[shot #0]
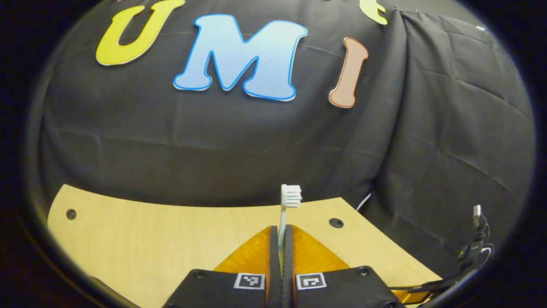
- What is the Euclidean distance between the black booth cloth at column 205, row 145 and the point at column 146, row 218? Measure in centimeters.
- Somewhere around 33.8cm.
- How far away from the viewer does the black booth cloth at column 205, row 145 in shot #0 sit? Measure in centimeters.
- Estimated at 54.7cm.
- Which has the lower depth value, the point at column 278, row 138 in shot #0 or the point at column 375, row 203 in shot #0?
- Pretty sure it's the point at column 278, row 138 in shot #0.
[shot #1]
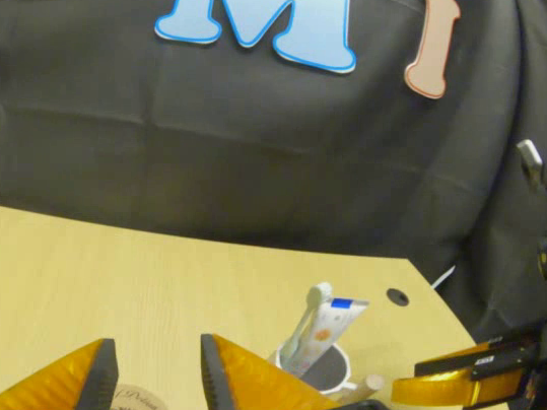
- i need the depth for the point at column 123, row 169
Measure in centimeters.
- It's 61.1cm away.
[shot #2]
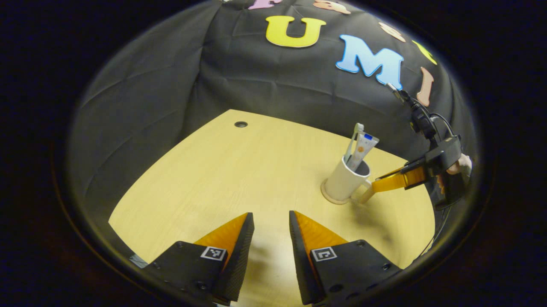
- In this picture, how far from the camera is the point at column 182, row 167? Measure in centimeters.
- The depth is 33.4cm.
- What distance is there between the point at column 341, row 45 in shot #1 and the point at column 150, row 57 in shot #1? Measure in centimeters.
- Straight line: 40.9cm.
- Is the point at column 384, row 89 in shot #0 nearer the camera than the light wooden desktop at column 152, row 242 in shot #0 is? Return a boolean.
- false
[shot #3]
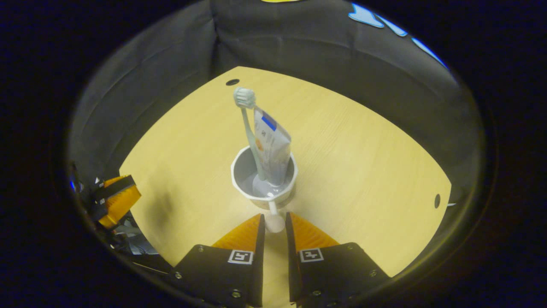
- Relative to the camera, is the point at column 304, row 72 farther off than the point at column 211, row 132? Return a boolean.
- true
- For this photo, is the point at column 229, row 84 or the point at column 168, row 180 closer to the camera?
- Closer: the point at column 168, row 180
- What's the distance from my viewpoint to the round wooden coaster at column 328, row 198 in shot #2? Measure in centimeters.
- Maybe 32.5cm.
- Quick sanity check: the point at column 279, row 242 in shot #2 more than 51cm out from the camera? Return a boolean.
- false
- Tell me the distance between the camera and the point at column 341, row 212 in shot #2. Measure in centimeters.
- Roughly 29.4cm.
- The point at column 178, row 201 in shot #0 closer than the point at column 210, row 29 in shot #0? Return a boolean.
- false
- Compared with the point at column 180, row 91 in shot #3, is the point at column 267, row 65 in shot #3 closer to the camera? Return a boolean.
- true
